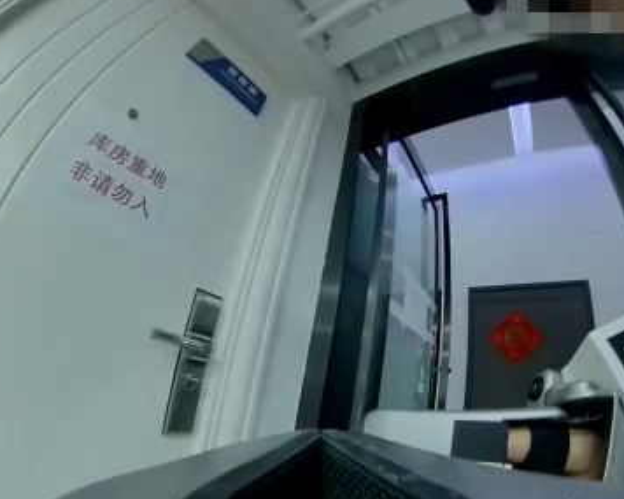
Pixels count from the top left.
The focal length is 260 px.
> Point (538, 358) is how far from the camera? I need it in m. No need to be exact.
2.4 m
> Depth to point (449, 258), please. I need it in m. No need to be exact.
1.5 m
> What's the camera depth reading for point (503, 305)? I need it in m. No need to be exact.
3.0 m
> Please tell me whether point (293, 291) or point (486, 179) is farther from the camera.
point (486, 179)
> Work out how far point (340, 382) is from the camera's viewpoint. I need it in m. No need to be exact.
0.7 m
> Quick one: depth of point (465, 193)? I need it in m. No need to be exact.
4.2 m
